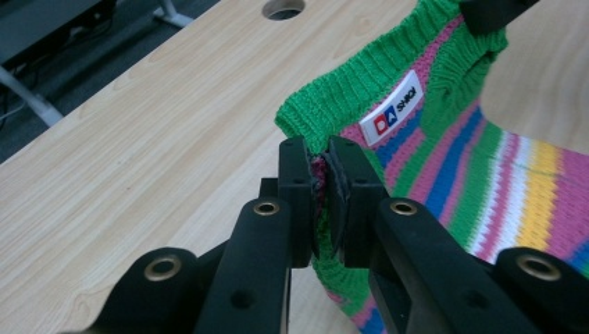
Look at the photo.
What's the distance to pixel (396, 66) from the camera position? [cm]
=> 13.4 cm
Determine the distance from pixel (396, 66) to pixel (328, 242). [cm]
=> 8.5 cm
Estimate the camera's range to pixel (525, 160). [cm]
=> 20.1 cm
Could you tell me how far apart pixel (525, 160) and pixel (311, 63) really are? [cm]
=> 19.0 cm
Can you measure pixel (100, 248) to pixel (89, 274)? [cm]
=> 1.8 cm
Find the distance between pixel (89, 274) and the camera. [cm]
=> 20.3 cm
